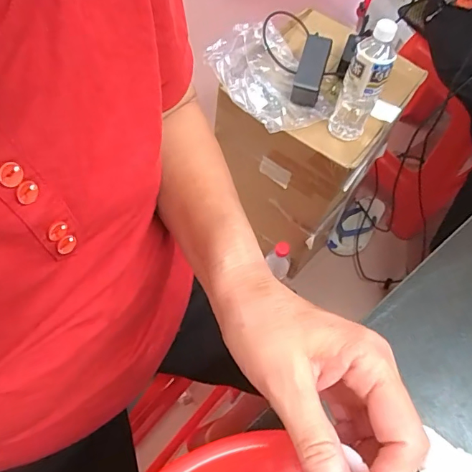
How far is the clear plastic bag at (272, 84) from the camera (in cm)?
83.3
